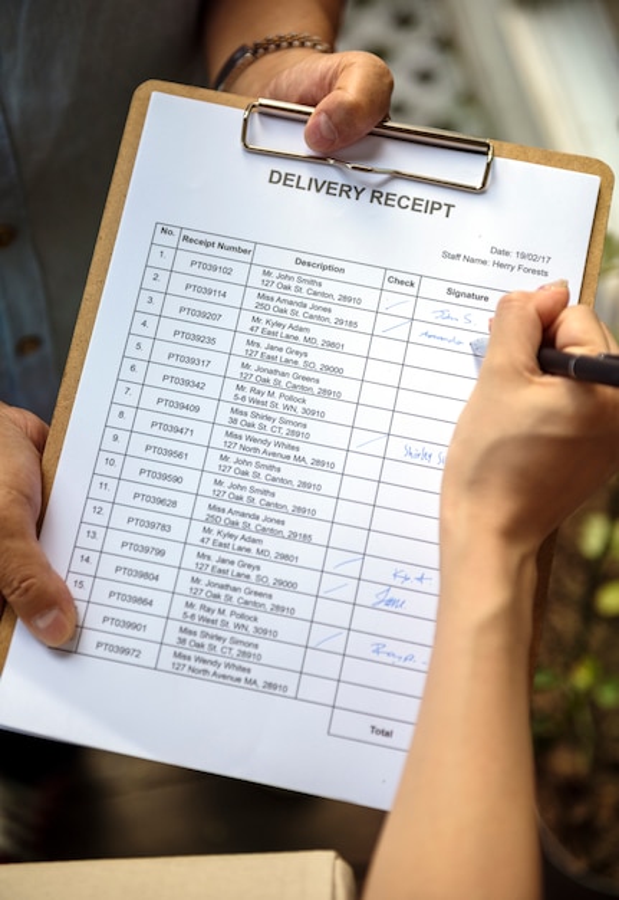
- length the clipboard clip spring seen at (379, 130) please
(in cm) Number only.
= 11.3
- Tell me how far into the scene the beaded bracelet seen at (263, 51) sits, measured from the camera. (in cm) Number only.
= 71.7
